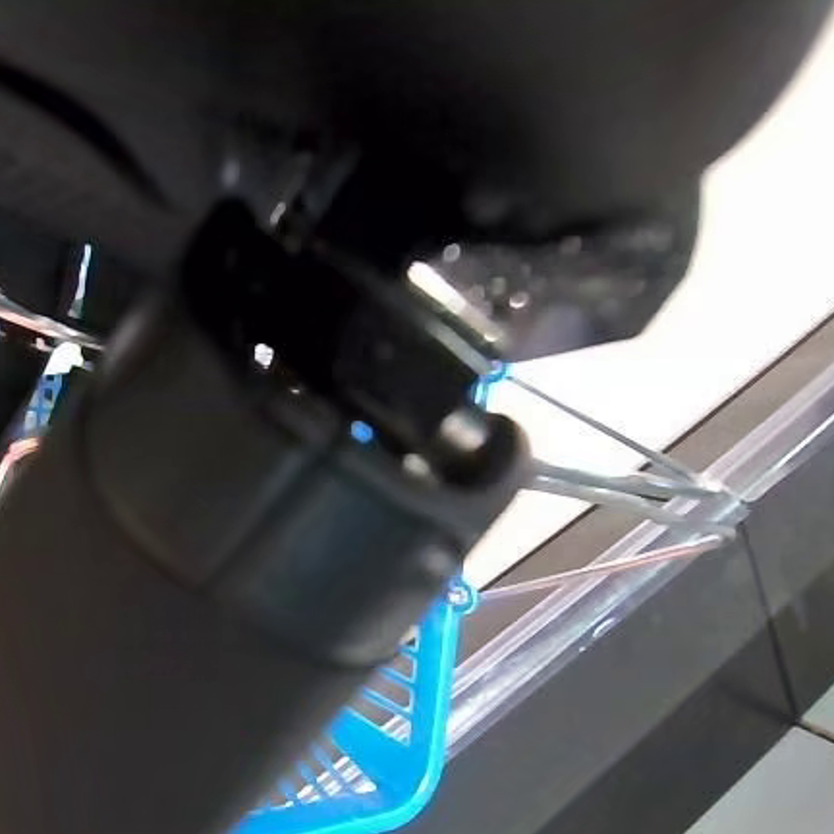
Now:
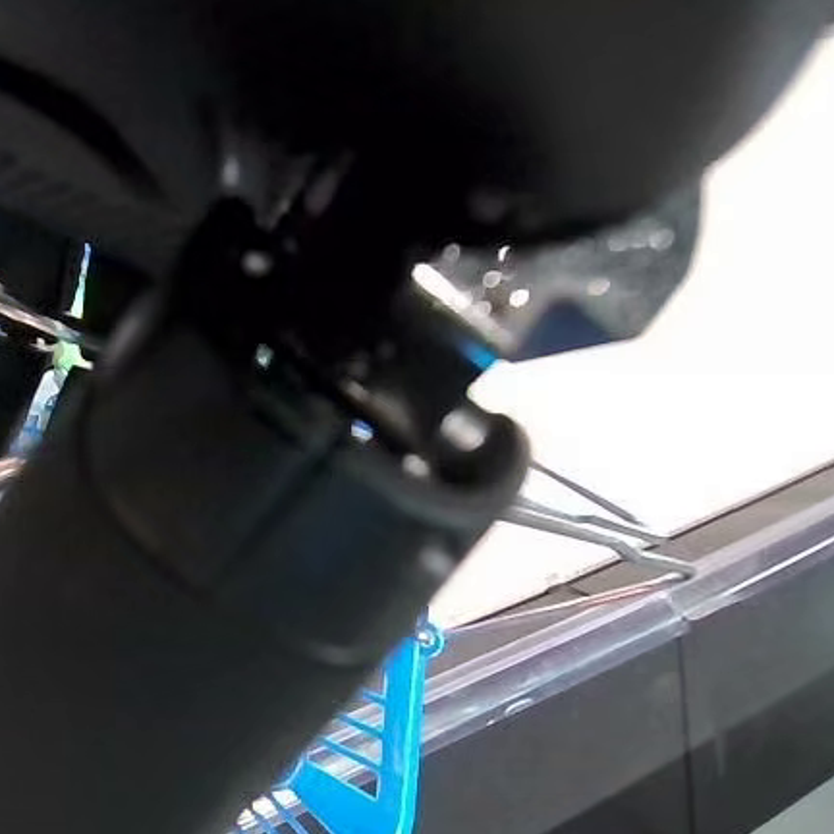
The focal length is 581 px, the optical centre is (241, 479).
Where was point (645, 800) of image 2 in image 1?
[738, 674]
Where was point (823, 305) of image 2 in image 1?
[817, 139]
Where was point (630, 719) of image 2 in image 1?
[710, 608]
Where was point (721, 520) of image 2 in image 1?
[757, 385]
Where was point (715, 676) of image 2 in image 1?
[782, 545]
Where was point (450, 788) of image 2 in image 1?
[557, 716]
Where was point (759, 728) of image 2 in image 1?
[833, 580]
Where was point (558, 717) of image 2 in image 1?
[643, 626]
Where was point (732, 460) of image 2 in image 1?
[757, 322]
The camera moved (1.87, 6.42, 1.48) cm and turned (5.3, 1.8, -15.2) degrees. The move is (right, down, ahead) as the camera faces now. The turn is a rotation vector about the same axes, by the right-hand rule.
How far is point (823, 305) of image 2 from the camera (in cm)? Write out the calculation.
In image 1: (817, 139)
Lens distortion: too large to triangulate
Depth by eye ~ 69.0 cm
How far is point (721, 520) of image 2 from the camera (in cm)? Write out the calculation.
In image 1: (757, 385)
Lens distortion: small
Corrected for the turn = (757, 385) rotated by (-5.3, -1.8, 15.2) degrees = (725, 573)
Disparity in y = 573 - 520 = 53 px
Pixels from centre = 573 - 479 = 94 px
Depth = (focal length * move down - pixels from centre * move ahead) / disparity = (581 * 6.42 - 94 * 1.48) / 53 = (3730.02 - 139.12) / 53 = 3590.9 / 53 = 67.8 cm
